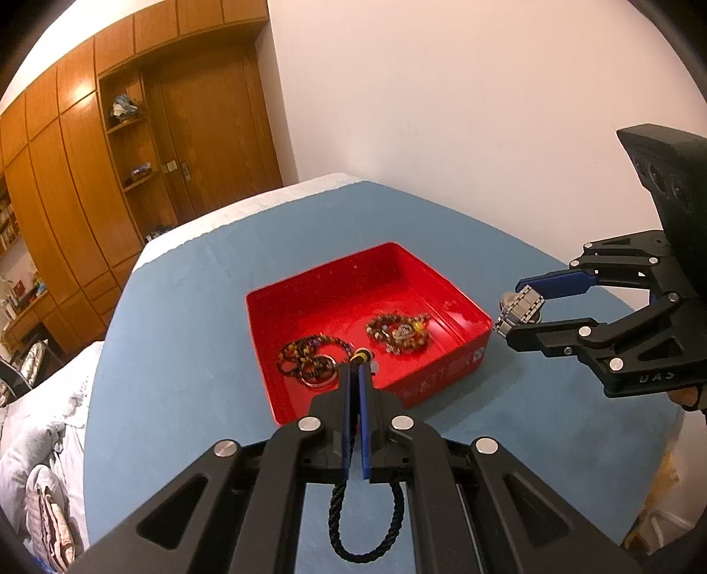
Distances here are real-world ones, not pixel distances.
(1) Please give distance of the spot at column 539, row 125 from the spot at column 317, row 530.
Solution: 75.9 cm
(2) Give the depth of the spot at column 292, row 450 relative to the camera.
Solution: 6.4 cm
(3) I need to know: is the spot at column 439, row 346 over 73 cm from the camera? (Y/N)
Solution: N
